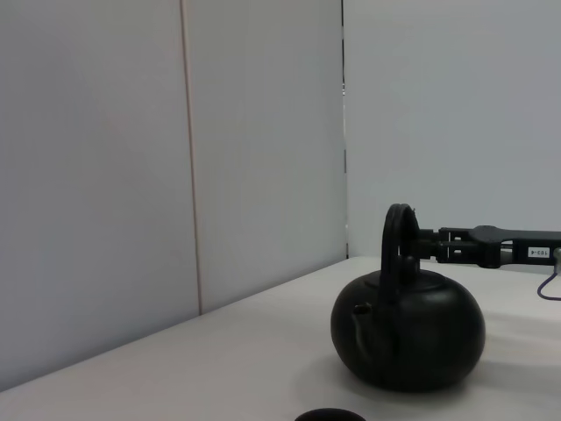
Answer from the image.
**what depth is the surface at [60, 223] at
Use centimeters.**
53.0 cm.

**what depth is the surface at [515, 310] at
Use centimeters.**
65.7 cm.

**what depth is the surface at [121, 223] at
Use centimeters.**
58.6 cm.

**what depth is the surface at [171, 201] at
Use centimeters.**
64.2 cm.

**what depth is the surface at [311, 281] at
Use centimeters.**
84.0 cm.

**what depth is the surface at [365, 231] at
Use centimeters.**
98.6 cm.

